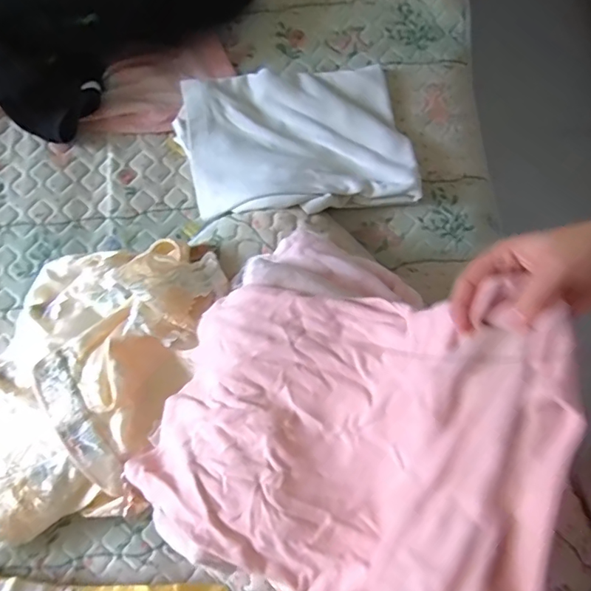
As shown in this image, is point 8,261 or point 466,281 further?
point 8,261

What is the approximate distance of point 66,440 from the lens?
0.549 m

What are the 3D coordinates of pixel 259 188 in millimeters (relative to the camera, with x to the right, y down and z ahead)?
(-50, -151, 687)

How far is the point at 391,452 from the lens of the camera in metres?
0.425

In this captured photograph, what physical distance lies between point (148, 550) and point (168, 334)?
0.925ft

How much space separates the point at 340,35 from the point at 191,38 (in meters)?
0.243

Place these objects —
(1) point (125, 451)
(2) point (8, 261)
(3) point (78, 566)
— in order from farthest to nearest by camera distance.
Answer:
(2) point (8, 261), (3) point (78, 566), (1) point (125, 451)

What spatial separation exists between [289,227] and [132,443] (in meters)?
0.332

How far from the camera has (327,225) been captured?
0.692 m

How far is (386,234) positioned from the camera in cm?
72.0

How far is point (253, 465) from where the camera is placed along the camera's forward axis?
1.472ft

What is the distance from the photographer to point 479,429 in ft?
1.094

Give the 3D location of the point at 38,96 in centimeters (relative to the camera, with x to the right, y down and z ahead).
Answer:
(-37.6, -29.2, 71.7)

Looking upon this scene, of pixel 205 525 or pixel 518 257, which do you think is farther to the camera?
pixel 205 525

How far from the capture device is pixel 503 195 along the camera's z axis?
1552 millimetres

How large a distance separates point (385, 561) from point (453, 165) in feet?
1.904

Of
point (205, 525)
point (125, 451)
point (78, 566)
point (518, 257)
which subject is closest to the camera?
point (518, 257)

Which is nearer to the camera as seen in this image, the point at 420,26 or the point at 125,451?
the point at 125,451

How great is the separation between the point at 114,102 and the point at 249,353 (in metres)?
0.524

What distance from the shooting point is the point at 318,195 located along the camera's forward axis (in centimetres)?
68.8

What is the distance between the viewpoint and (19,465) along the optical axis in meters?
0.558

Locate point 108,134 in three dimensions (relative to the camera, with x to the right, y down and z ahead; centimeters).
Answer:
(-29.3, -25.4, 77.0)

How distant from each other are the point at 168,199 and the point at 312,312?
0.362 meters
